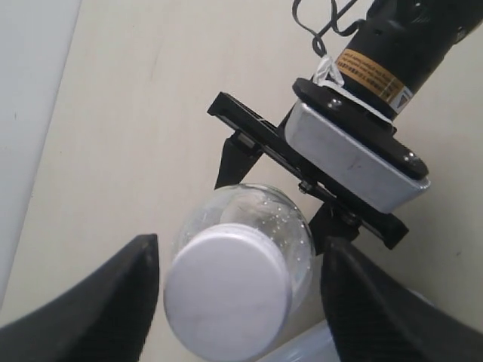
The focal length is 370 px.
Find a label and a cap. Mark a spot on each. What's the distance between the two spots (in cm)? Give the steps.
Label: at (355, 64), depth ≈ 23.4 cm
Cap: at (229, 289), depth ≈ 10.8 cm
Difference in the image plane ≈ 12.4 cm
Depth difference = 23.4 - 10.8 = 12.6 cm
Distance = √(difference in the image plane² + depth difference²) = √(12.4² + 12.6²) = 17.7 cm
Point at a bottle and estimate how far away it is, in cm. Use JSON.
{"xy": [238, 277], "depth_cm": 10.8}
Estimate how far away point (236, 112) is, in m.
0.262
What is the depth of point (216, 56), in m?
0.394
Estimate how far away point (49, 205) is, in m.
0.414
